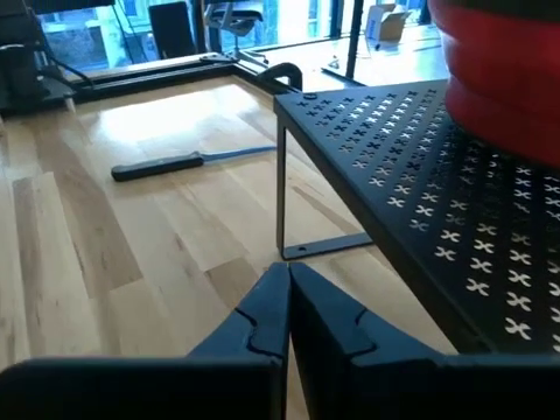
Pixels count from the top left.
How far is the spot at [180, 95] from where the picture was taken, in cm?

65.9 cm

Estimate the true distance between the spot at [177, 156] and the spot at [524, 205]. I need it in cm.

37.3 cm

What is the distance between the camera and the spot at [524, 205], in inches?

6.3 in

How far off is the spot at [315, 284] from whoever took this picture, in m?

0.089 m

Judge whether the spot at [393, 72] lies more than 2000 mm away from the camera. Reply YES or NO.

YES

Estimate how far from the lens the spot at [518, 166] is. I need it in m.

0.186 m

